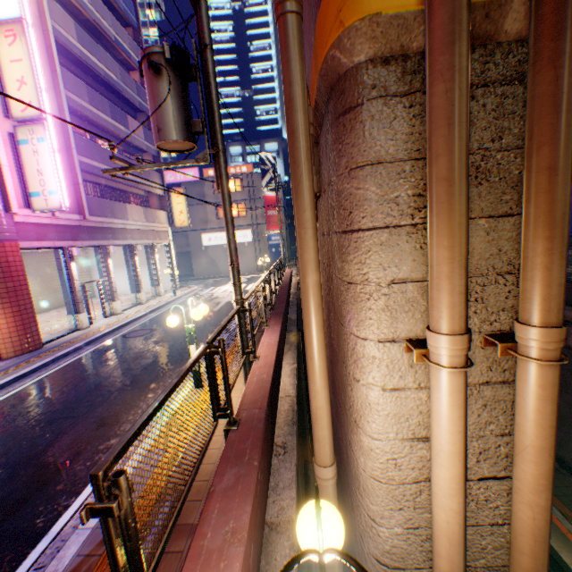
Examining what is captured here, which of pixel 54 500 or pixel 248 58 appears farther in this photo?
pixel 248 58

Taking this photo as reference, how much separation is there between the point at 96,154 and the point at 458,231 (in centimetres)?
2033

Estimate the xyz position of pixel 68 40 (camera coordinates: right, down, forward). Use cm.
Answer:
(-1138, -1283, 1496)

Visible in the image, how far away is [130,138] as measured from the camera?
20109 millimetres

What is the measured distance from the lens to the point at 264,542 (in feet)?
10.6

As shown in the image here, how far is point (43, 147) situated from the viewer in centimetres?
1148

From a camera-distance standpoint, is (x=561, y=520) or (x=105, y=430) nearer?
(x=105, y=430)

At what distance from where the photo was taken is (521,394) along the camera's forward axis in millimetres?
1769

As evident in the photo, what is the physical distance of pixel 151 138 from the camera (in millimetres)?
23141

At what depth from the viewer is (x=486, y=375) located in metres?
2.06

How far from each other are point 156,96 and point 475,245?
19.4 ft

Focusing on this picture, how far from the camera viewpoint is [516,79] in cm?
175

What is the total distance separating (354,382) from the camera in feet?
7.64

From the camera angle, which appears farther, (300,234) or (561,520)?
(561,520)

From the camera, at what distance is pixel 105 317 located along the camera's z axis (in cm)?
1706

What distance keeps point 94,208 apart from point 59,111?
15.5ft

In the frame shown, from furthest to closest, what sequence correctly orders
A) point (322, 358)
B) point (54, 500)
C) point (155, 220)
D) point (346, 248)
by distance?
1. point (155, 220)
2. point (54, 500)
3. point (322, 358)
4. point (346, 248)

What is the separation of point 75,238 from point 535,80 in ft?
58.5

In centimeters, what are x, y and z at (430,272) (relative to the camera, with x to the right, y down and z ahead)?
(85, -8, 168)

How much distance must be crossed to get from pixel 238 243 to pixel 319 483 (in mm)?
33897

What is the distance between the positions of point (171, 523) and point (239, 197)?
34.6 meters

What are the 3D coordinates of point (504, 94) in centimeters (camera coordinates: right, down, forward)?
(135, -118, 177)

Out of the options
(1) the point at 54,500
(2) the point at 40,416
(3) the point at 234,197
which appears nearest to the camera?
(1) the point at 54,500
